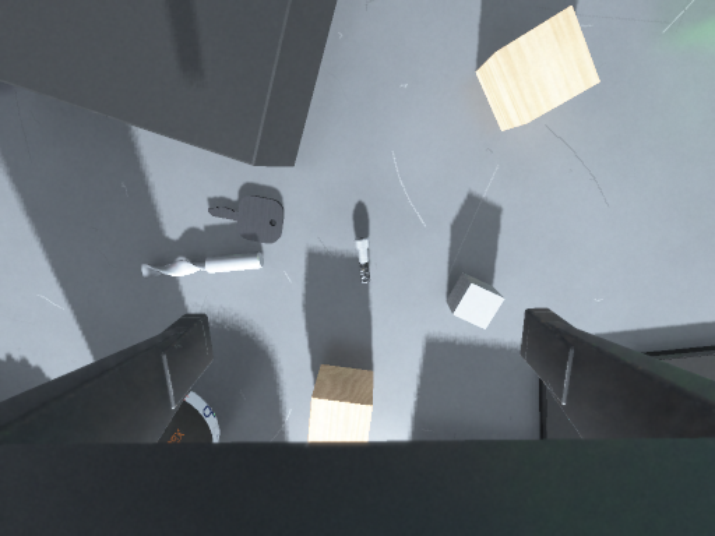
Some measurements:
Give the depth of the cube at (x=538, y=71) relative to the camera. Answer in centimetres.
14.9
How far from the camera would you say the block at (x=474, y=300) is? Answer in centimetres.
19.2
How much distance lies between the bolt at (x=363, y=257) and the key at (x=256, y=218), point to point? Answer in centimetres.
6.7
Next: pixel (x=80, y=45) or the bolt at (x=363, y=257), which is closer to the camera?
pixel (x=80, y=45)
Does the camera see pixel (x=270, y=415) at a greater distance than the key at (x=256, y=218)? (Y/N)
Y
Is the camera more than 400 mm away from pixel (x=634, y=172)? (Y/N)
N
